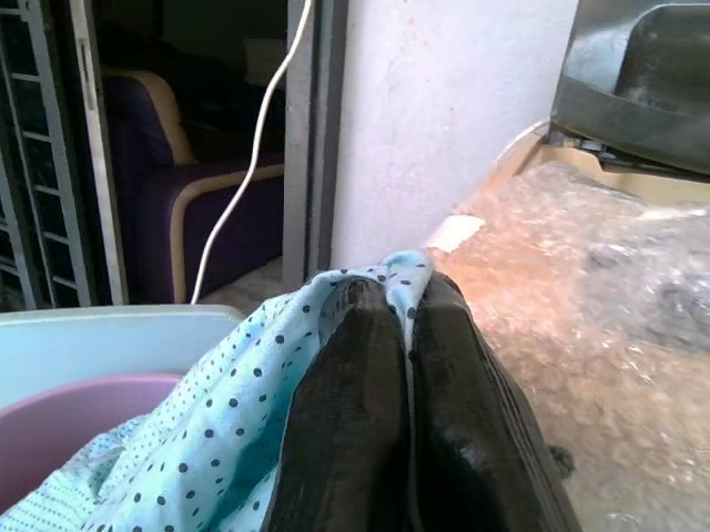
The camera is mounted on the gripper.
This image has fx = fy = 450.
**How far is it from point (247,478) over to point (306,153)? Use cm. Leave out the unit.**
70.3

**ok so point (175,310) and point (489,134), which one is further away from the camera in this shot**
point (489,134)

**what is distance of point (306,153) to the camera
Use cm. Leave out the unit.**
75.4

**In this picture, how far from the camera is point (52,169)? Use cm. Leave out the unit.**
114.4

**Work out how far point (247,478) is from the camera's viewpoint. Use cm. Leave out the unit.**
9.0

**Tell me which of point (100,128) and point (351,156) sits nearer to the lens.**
point (351,156)

